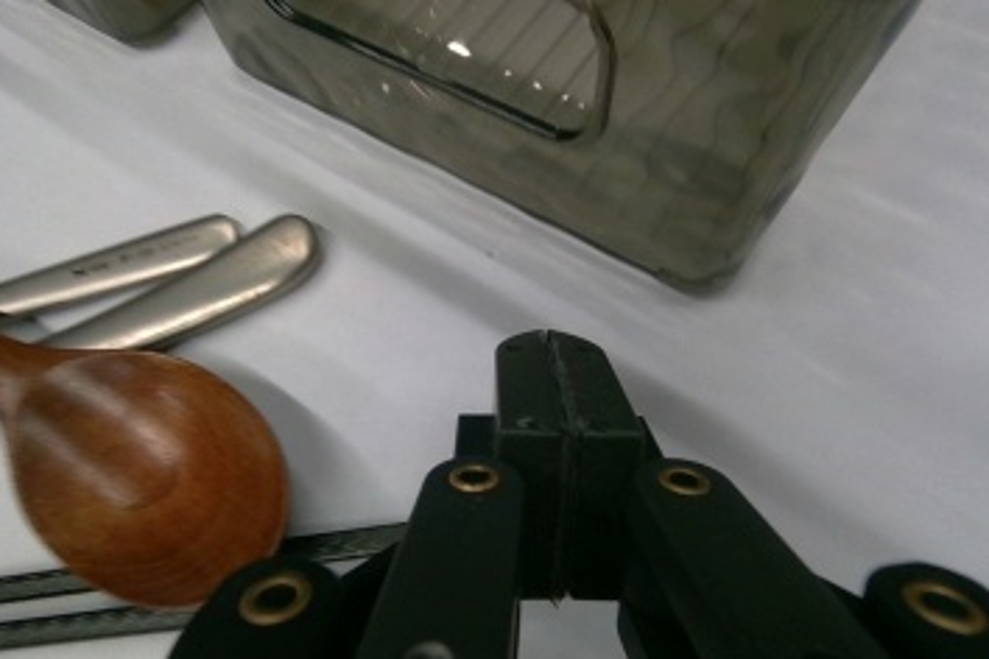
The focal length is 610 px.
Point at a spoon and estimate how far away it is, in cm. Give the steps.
Location: (129, 473)
Endpoints: (37, 535), (105, 349)
Span in the image = sqrt((105 - 37)^2 + (535 - 349)^2) = 198 px
Real span ≈ 3.6 cm
Depth = focal length * real span / span in the image = 610 * 3.6 / 198 = 11.1 cm
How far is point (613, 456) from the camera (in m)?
0.075
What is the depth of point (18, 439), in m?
0.116
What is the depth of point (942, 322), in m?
0.128
